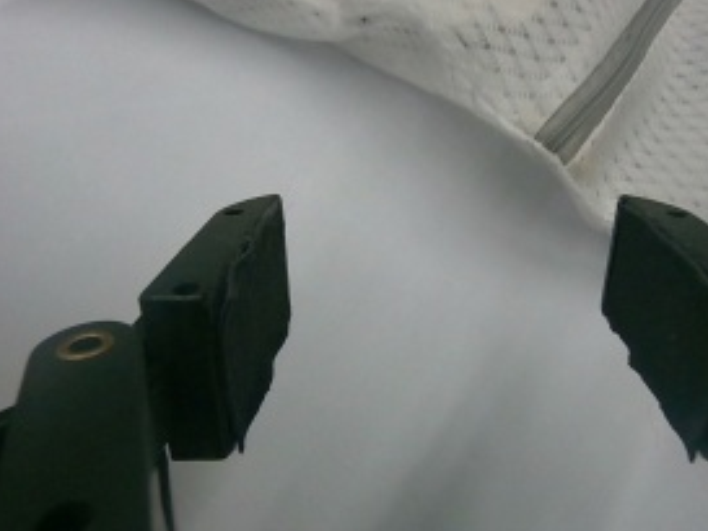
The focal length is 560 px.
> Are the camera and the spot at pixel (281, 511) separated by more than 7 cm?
Yes
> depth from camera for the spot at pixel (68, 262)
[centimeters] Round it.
19 cm
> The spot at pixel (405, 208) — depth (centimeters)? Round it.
20 cm
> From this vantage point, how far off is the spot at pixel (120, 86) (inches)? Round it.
10 in
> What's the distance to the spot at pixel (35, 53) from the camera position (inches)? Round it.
10 in
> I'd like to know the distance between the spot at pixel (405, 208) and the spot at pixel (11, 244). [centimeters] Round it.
13 cm
